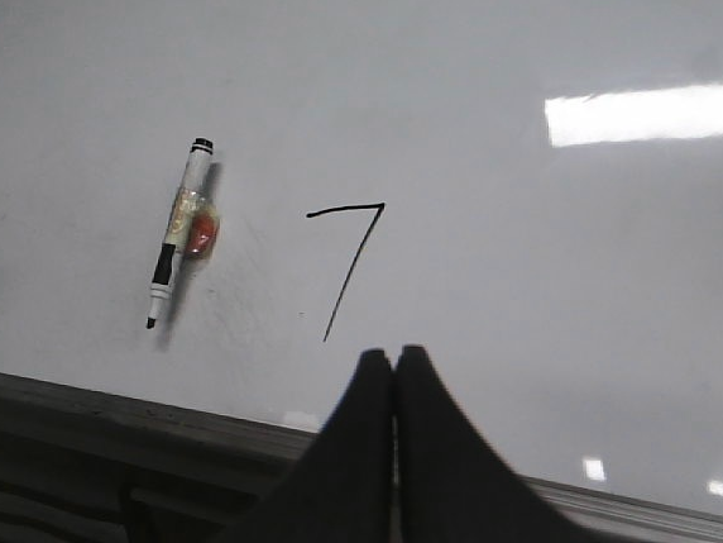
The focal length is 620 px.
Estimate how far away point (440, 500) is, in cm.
6.7
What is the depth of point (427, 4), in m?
0.436
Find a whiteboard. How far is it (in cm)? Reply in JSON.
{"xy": [594, 293], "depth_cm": 32.8}
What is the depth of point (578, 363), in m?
0.319
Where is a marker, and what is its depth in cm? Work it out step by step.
Location: (187, 200)
Edges: (148, 328), (206, 139)
Size in pixels = √((206 - 148)² + (328 - 139)²) = 198 px
True size ≈ 13.6 cm
Depth = focal length · true size / size in pixels = 620 · 13.6 / 198 = 42.6 cm
